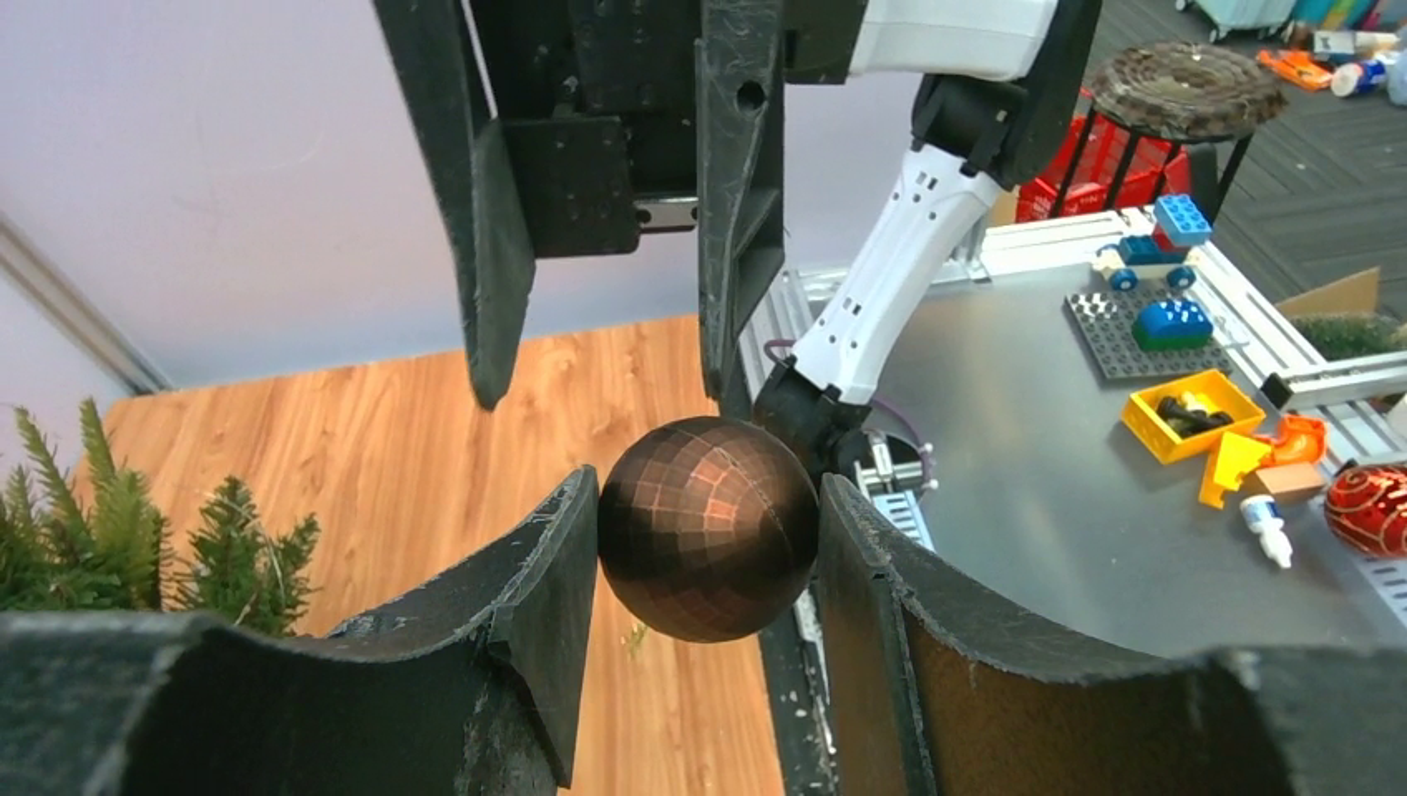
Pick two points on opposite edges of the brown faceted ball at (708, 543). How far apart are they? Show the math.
Actual size ≈ 4.4 cm
Opposite edges: (708, 417), (708, 640)
Apparent size = 640 − 417 = 223 px
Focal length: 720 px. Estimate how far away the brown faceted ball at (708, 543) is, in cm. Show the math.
Depth = focal length × actual size ÷ apparent size = 720 × 4.4 ÷ 223 = 14.2 cm
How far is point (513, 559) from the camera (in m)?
0.10
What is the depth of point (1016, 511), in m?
0.65
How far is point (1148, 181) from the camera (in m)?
1.68
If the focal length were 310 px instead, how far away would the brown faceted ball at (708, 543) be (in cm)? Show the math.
Depth = focal length × actual size ÷ apparent size = 310 × 4.4 ÷ 223 = 6.1 cm
